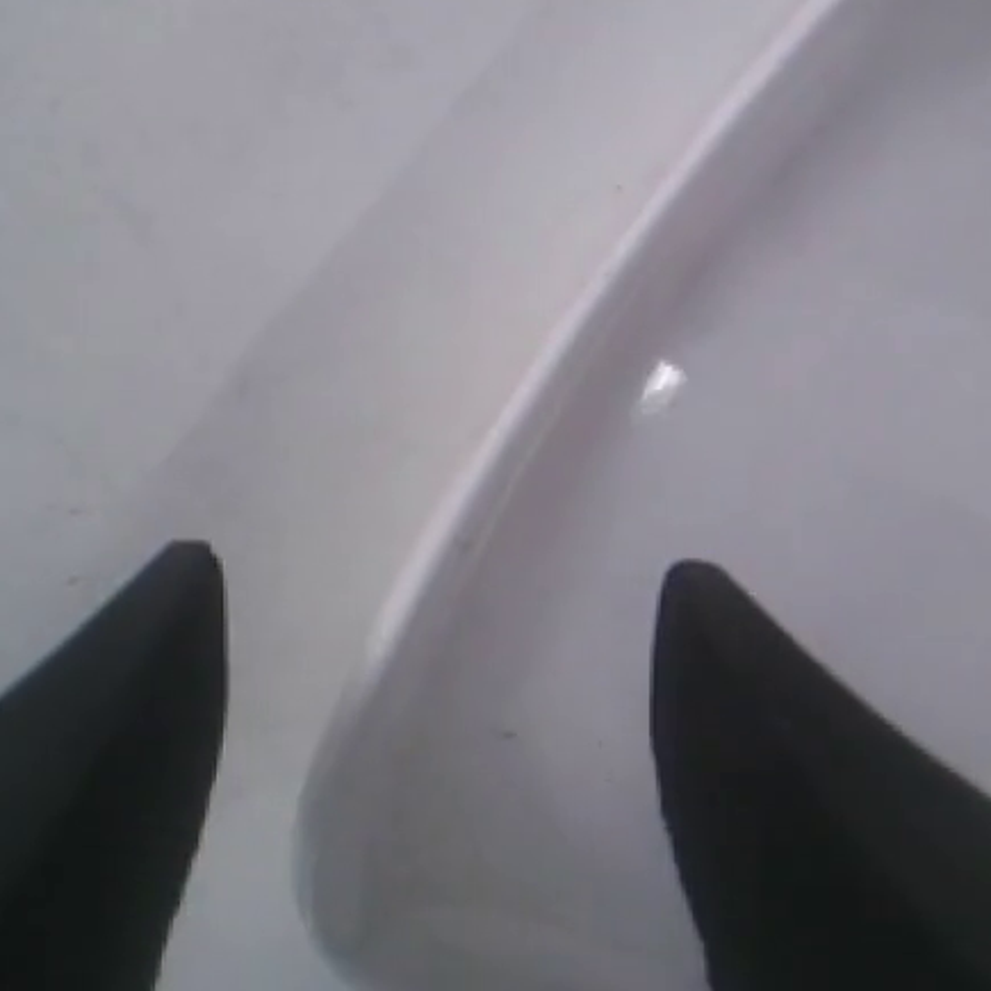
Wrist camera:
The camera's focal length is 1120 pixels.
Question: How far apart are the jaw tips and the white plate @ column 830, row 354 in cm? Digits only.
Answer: 12

